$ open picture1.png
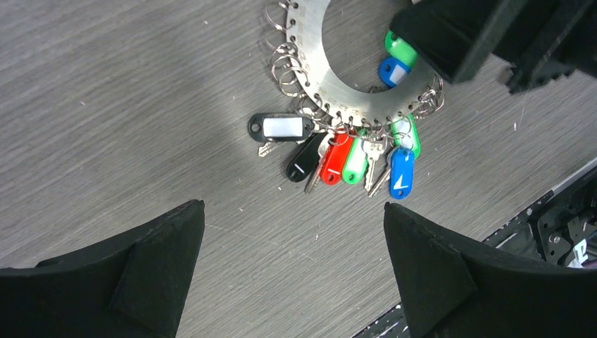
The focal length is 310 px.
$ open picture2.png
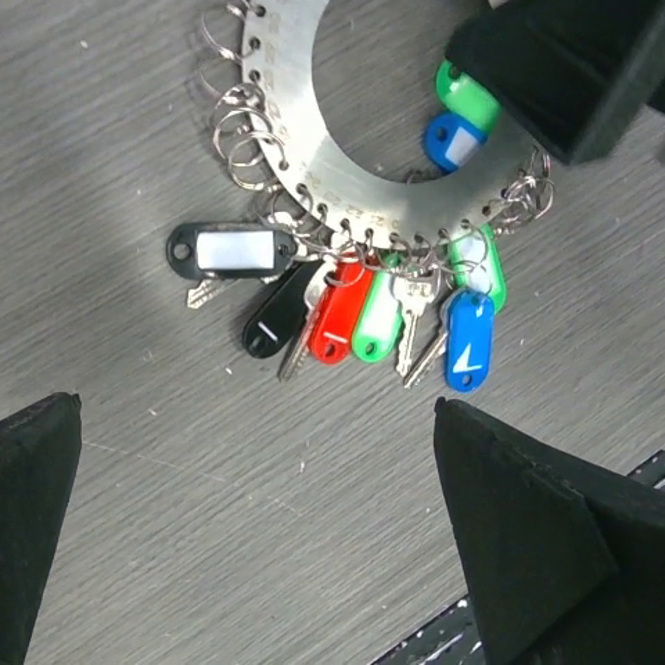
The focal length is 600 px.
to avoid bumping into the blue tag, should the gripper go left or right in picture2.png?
left
